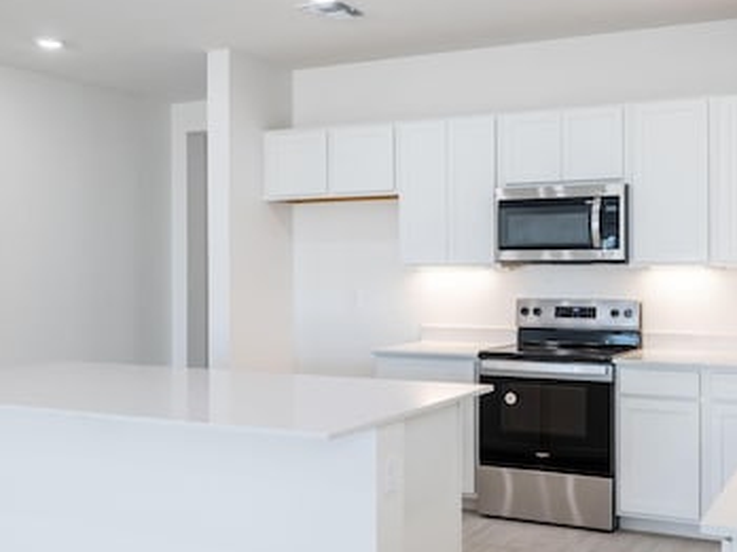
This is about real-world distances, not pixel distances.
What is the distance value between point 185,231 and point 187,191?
0.31 m

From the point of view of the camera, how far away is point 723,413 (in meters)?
3.94

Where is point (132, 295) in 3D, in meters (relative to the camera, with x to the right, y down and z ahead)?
(-1.73, 0.14, 6.79)

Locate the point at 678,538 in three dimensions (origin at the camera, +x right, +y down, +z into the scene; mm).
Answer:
(1487, 1262, 4096)

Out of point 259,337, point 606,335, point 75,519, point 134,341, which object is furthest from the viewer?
point 134,341

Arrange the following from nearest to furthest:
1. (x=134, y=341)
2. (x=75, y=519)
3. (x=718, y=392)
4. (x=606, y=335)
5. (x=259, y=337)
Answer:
(x=75, y=519)
(x=718, y=392)
(x=606, y=335)
(x=259, y=337)
(x=134, y=341)

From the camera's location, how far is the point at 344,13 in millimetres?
4454

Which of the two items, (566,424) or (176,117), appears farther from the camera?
(176,117)

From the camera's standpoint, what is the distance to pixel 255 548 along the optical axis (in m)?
2.87

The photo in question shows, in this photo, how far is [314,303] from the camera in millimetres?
5766

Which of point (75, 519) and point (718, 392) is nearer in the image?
point (75, 519)

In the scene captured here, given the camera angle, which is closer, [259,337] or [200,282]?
[259,337]

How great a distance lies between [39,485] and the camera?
3379 mm

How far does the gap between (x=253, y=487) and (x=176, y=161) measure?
4651mm

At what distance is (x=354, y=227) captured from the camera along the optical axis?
561 cm

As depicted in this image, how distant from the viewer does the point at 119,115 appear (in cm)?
670

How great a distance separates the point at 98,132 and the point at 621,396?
13.9 feet

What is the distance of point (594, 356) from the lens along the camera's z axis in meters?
4.29

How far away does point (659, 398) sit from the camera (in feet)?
13.4

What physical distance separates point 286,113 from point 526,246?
2.01 metres

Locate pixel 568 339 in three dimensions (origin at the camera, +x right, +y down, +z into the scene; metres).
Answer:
(1.11, 0.35, 4.80)

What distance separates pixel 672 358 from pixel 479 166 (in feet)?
4.84

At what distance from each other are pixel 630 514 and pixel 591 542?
26 centimetres
